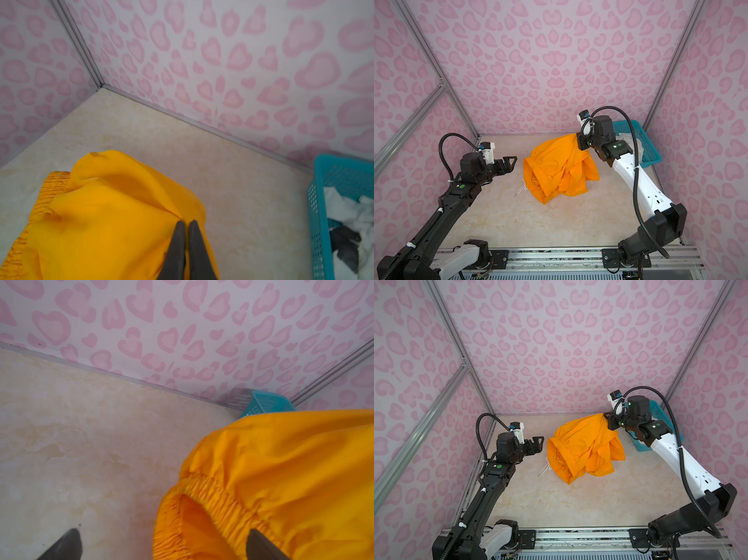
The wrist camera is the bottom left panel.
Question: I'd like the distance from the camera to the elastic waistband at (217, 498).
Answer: 18.1 cm

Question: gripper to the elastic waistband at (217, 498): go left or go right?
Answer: Right

